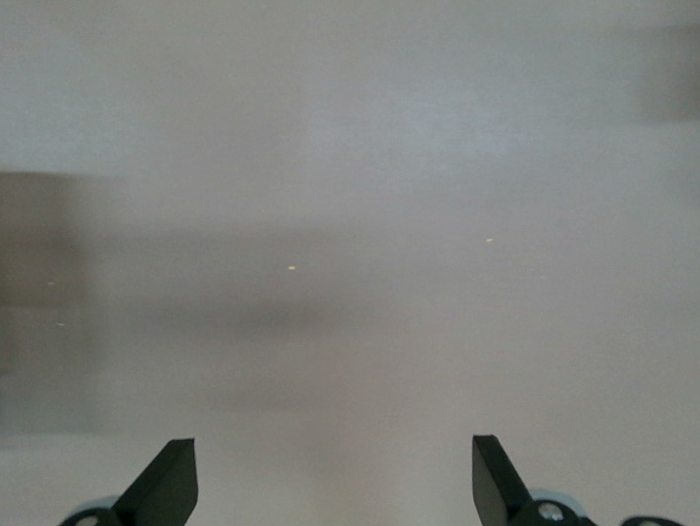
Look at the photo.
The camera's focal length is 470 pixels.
Q1. Now determine: point (x=490, y=507) or point (x=223, y=113), which is farther from the camera?
A1. Point (x=223, y=113)

Q2. How long would a straight line from point (x=277, y=453) to point (x=563, y=394) be?
A2. 39.0 centimeters

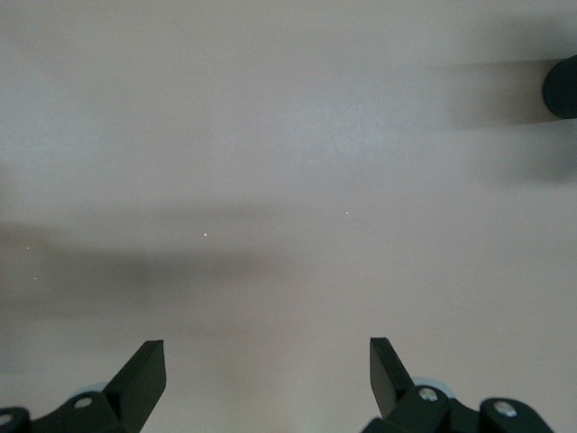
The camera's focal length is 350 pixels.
Q3. How long would a straight line from point (x=74, y=163) to point (x=160, y=244) be?
A3. 19.4 centimeters

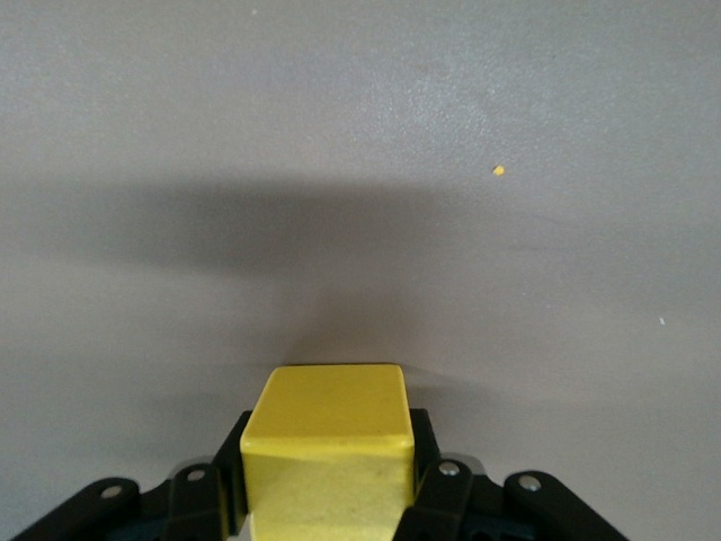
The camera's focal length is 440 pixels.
Q4. How long would a straight line from point (x=700, y=416) to point (x=699, y=454) be?
A4. 1.6 centimeters

